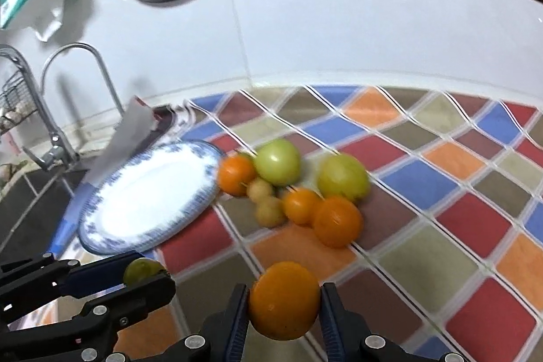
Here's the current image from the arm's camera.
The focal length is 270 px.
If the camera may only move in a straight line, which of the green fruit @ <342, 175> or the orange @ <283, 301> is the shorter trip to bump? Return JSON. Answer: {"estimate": "the orange"}
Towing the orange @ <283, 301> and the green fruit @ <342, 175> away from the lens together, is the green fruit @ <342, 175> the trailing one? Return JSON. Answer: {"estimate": "no"}
